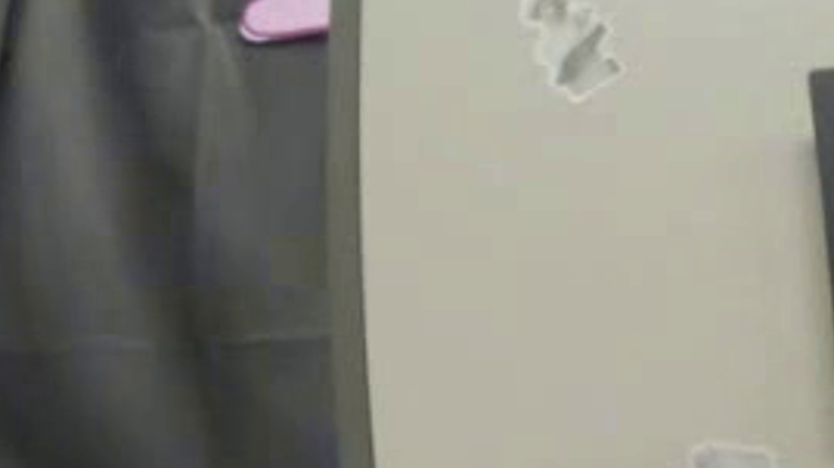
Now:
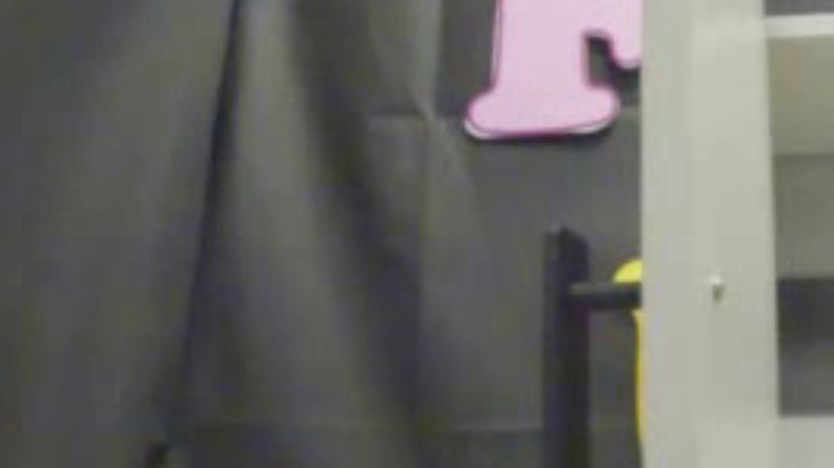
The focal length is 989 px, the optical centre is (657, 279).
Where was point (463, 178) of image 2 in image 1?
[238, 83]
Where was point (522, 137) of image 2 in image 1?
[294, 37]
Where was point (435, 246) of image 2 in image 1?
[210, 154]
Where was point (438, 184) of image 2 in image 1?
[213, 91]
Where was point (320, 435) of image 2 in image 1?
[110, 361]
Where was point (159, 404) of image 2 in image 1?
out of view
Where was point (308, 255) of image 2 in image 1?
[92, 177]
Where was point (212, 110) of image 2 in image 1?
[2, 39]
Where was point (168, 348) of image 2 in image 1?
out of view
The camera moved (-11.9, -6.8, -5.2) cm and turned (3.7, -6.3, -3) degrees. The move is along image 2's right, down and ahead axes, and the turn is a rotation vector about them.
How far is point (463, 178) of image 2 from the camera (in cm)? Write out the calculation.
Same point in image 1: (238, 83)
Lens distortion: too large to triangulate
Depth: about 118.3 cm
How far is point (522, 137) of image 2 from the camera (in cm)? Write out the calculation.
Same point in image 1: (294, 37)
Lens distortion: too large to triangulate
Depth: about 118.7 cm
